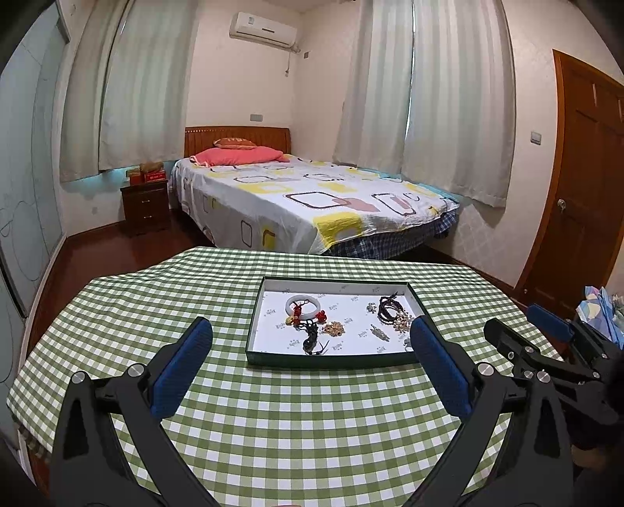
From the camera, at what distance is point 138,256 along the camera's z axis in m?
1.507

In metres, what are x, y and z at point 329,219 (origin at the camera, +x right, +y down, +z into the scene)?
(0.057, -0.105, 0.775)

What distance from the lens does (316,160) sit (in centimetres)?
266.8

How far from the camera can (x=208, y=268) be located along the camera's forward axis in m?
0.602

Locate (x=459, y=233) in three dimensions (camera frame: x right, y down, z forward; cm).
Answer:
(117.6, -14.4, 166.0)

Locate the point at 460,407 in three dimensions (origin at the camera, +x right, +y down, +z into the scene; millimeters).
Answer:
(53, 56, 60)

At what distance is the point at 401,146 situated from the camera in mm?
1813

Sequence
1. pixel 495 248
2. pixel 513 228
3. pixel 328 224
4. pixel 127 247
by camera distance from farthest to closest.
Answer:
1. pixel 127 247
2. pixel 495 248
3. pixel 513 228
4. pixel 328 224

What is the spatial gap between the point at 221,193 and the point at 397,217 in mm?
902

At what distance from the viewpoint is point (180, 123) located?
73.37 inches

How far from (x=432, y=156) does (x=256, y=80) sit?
85.71 inches

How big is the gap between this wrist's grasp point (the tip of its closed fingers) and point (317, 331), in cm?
29.6

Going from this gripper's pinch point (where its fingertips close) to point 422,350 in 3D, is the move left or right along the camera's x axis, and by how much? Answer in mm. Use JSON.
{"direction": "right", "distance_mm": 51}

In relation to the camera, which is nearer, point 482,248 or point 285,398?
point 285,398

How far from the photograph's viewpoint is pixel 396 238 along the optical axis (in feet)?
3.546

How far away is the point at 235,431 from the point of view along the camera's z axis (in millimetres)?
230

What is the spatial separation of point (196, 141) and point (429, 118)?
86.96 inches

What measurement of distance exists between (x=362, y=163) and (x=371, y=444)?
2.181m

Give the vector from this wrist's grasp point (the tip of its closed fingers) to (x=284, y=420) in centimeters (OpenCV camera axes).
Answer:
(-3.6, 18.5, 12.6)

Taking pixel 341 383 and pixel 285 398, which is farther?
pixel 341 383

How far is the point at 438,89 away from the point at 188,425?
2200 mm

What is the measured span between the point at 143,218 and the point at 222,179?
1106mm

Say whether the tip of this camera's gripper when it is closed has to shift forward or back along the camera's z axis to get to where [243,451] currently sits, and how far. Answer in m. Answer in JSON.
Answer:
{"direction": "forward", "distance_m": 0.074}

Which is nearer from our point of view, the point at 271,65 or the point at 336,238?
the point at 336,238

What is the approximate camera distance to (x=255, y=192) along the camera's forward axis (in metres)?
0.995

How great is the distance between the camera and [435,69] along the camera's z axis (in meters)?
1.316

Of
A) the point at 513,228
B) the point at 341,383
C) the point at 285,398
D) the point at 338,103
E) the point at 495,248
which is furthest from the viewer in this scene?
the point at 338,103
